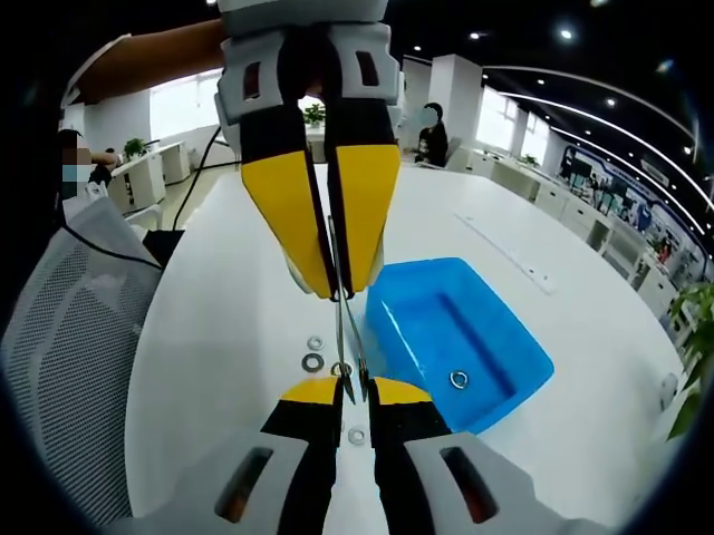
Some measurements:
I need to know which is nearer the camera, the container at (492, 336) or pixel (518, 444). Pixel (518, 444) is the nearer one.
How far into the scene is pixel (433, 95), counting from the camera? 323.9 centimeters.
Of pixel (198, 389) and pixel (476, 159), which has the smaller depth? That's pixel (198, 389).
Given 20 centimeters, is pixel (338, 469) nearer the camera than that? Yes
